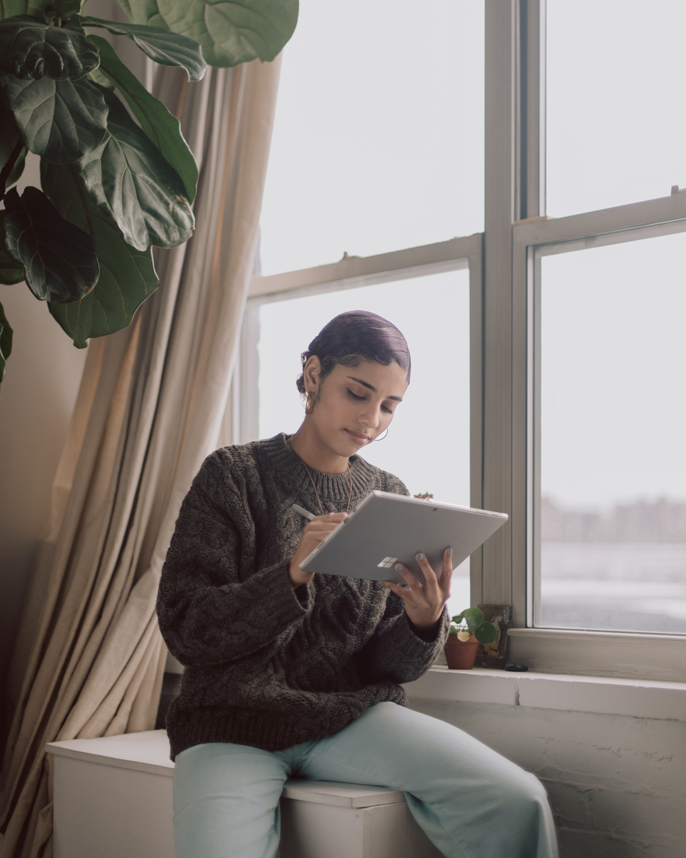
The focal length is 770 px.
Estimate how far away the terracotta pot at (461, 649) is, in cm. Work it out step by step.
Opposite edges: (455, 634), (455, 669)
True size ≈ 7.4 cm
Size in the image = 669 - 634 = 35 px
Depth = focal length · true size / size in the image = 770 · 7.4 / 35 = 162.8 cm
